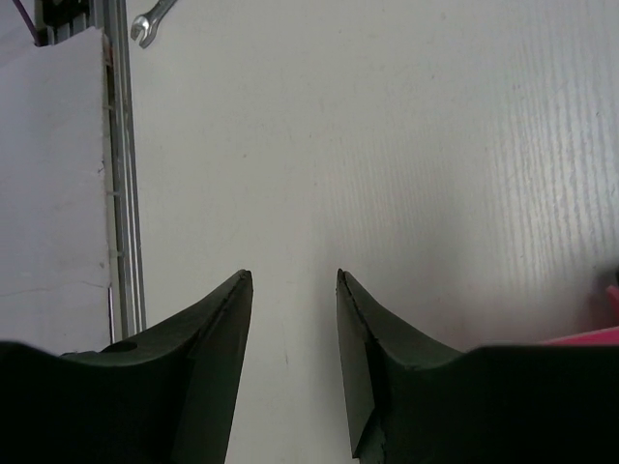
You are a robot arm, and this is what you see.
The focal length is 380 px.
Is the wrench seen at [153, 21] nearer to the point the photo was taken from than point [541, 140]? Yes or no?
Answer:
no
